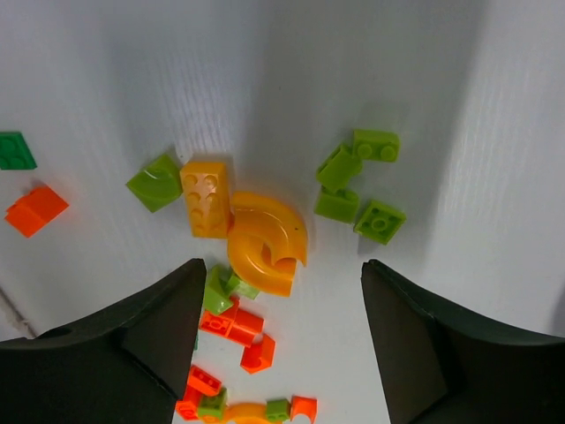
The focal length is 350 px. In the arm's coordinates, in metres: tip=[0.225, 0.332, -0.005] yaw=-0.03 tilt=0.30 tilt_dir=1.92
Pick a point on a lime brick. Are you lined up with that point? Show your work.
Lime brick: pixel (380, 223)
Where the gripper would land: (283, 259)
Offset right in the image ~ 0.040 m
Offset up in the image ~ 0.018 m
Image right, in the arm's axes = (cos(yaw), sin(yaw)) = (cos(-0.03), sin(-0.03)) = (1.000, -0.030)
Image up, in the arm's axes = (-sin(yaw), cos(yaw)) = (0.030, 1.000)
Move = offset right * image right + offset up * image up = 0.040 * (1.000, -0.030) + 0.018 * (0.030, 1.000) = (0.041, 0.017) m
New position = tip + move = (0.225, 0.332) + (0.041, 0.017) = (0.266, 0.349) m
Length of the move = sqrt(0.041**2 + 0.017**2) = 0.044 m
Lined up (within 0.02 m)? 0.044 >= 0.02, so no
